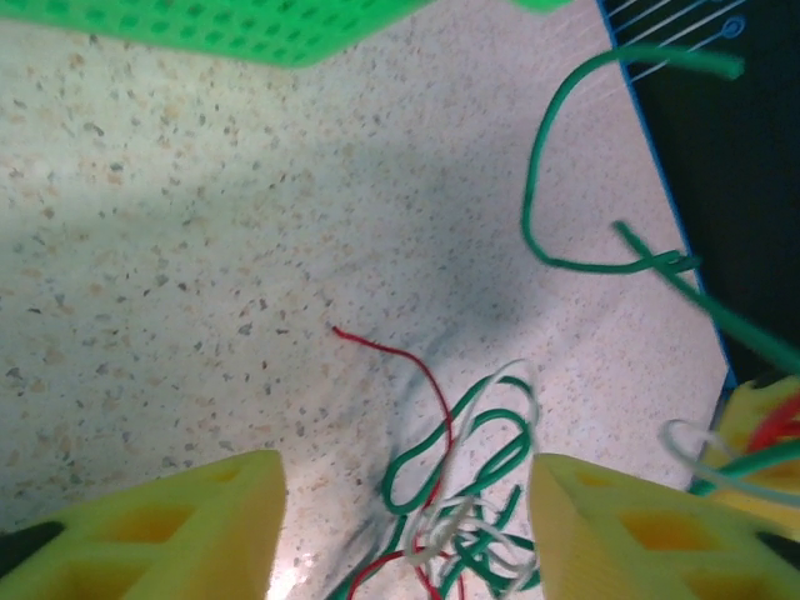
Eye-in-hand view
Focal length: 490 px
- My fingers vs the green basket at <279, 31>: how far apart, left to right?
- I'd say 1.4 inches left.
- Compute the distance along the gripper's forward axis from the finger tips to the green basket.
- 3.3 inches along the approach axis.
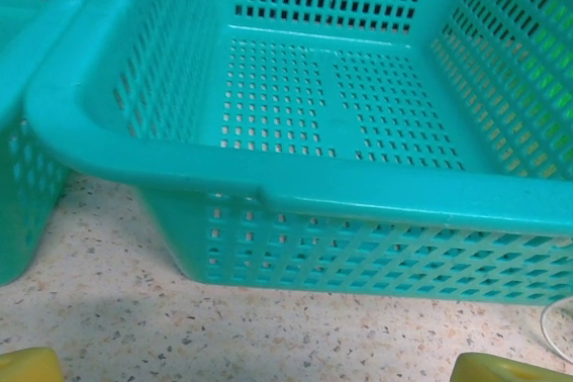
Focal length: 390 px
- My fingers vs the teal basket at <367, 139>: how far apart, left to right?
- I'd say 3.1 inches right.
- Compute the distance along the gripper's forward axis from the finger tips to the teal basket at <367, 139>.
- 8.4 inches along the approach axis.
